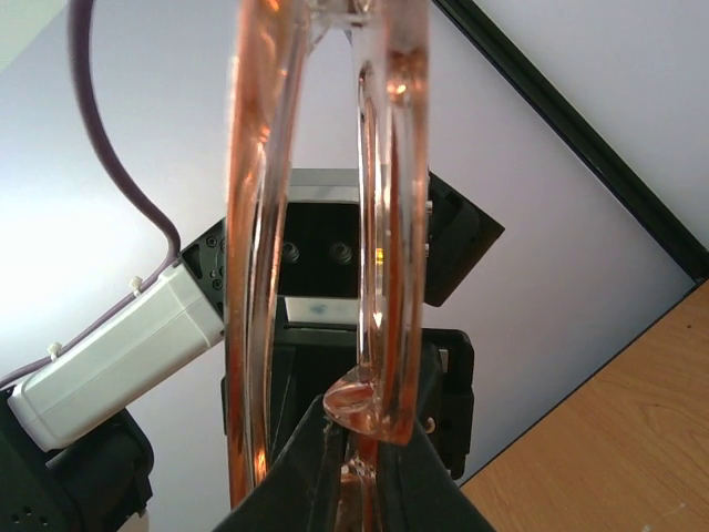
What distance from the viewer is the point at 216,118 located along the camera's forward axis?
25.98 inches

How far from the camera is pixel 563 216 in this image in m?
0.631

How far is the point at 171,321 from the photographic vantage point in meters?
0.267

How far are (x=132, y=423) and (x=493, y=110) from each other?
592mm

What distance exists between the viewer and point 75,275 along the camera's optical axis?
2.303 ft

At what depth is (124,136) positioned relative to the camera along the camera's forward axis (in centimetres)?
67.6

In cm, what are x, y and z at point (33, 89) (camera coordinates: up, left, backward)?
(28.0, 51.3, -68.7)

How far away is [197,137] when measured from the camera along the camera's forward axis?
2.181 ft

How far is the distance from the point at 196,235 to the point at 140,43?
30.8 cm

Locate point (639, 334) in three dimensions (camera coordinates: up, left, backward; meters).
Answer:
(-0.094, -0.382, -0.573)

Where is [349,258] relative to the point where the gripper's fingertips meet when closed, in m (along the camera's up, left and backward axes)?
(0.034, 0.003, -0.060)

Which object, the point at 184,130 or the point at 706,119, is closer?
the point at 706,119

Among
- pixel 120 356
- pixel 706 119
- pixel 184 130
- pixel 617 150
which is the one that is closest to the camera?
pixel 120 356

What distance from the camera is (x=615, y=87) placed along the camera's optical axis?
50.7cm

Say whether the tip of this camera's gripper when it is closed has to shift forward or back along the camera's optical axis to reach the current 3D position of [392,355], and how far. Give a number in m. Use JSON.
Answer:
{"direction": "back", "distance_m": 0.022}

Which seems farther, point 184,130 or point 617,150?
point 184,130

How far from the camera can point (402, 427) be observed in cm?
7.7

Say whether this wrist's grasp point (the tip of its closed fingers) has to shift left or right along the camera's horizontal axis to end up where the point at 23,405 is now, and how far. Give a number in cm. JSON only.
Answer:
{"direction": "left", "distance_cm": 22.9}

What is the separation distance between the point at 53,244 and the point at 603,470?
2.693 feet

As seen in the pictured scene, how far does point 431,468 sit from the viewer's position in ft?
0.210

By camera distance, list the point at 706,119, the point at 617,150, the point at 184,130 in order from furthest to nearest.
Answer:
the point at 184,130 → the point at 617,150 → the point at 706,119

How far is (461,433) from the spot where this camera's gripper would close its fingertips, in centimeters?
10.4

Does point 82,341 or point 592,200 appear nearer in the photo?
point 82,341

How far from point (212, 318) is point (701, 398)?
45.1 centimetres

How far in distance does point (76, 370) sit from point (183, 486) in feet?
1.673

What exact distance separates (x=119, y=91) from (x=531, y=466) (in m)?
0.787

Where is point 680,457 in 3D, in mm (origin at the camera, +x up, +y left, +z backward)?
(-169, -286, -375)
